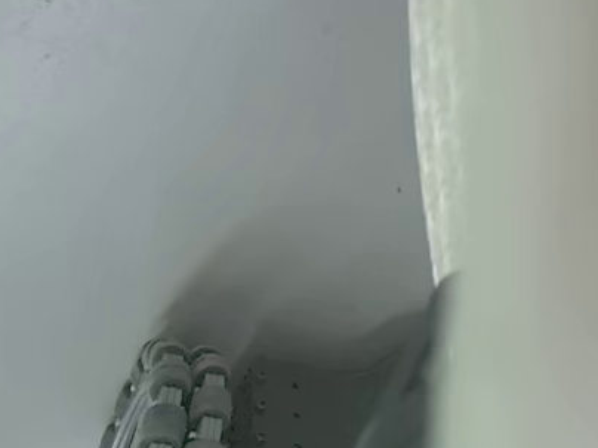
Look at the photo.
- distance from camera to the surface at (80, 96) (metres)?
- 0.437 metres.
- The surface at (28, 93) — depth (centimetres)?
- 43.6 centimetres.
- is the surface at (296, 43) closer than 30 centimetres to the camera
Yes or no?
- No.
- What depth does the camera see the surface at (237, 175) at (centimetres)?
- 45.7 centimetres.
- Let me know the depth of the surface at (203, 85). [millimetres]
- 434 millimetres.
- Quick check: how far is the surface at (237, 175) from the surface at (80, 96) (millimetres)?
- 88 millimetres.
